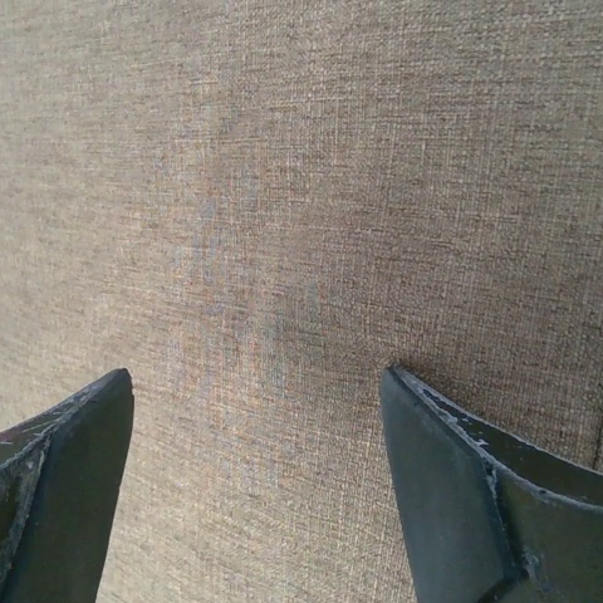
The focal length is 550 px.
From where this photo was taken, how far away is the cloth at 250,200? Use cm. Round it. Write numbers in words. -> seventeen centimetres
